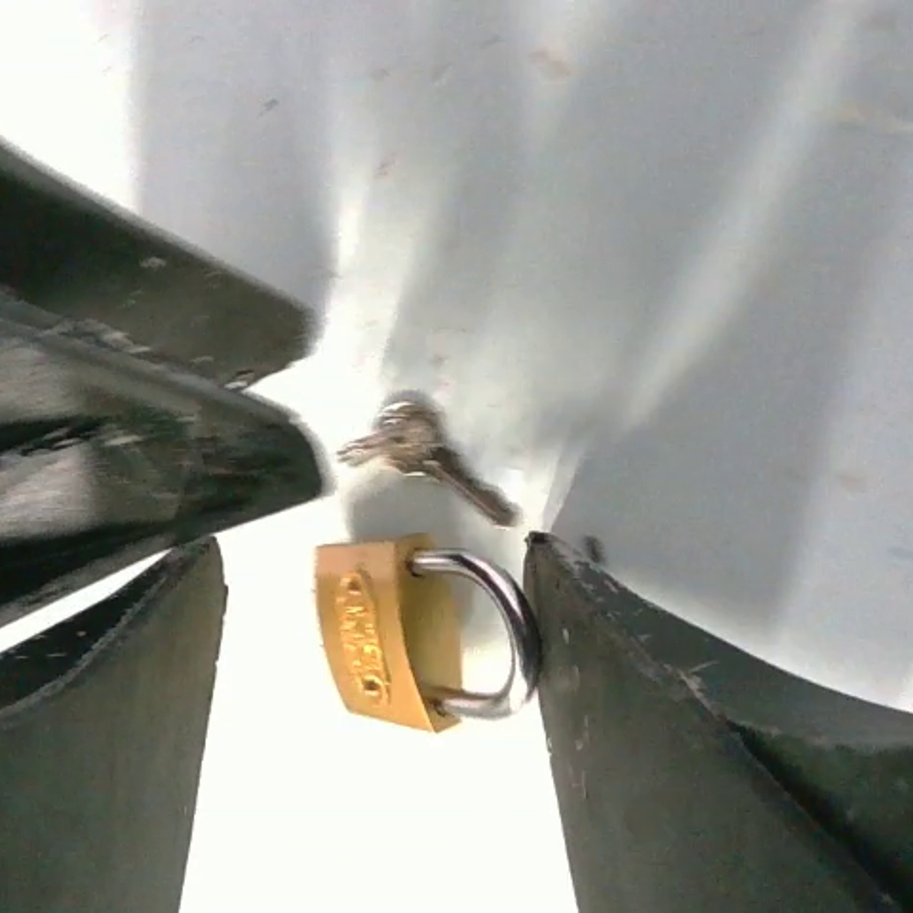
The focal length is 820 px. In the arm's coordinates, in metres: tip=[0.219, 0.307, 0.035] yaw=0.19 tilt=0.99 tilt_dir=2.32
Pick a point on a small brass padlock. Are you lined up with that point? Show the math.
Small brass padlock: at (387, 630)
Where the gripper would land if it went straight down: (394, 548)
Offset right in the image ≈ 0.000 m
Offset up in the image ≈ -0.015 m
Image right, in the arm's axes = (cos(yaw), sin(yaw)) = (cos(0.19), sin(0.19)) = (0.982, 0.189)
Image up, in the arm's axes = (-sin(yaw), cos(yaw)) = (-0.189, 0.982)
Move = offset right × image right + offset up × image up = 0.000 × (0.982, 0.189) + (-0.015) × (-0.189, 0.982) = (0.003, -0.015) m
Target = tip + move = (0.219, 0.307) + (0.003, -0.015) = (0.222, 0.292) m
Length of the move = √(0.003² + (-0.015)²) = 0.015 m
Lined up (within 0.02 m)? 0.015 < 0.02, so yes
